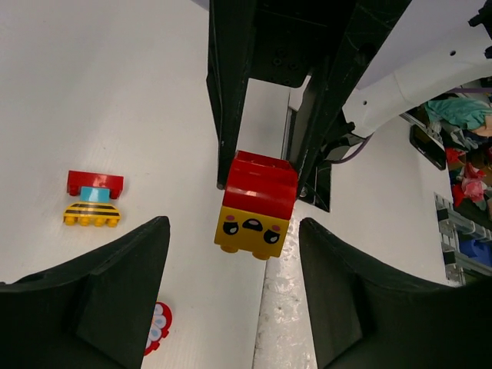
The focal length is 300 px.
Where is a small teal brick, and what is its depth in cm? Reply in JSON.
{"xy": [89, 194], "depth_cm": 36.1}
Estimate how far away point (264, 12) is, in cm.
14.6
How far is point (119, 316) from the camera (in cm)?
9.1
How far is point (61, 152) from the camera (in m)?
0.391
